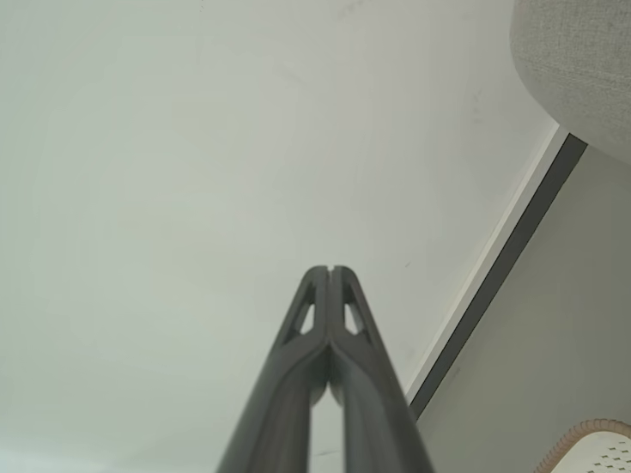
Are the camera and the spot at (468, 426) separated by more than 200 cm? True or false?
False.
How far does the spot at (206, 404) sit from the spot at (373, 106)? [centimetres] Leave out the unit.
69.4
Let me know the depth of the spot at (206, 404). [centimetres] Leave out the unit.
89.4
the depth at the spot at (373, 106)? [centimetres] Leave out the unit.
62.4
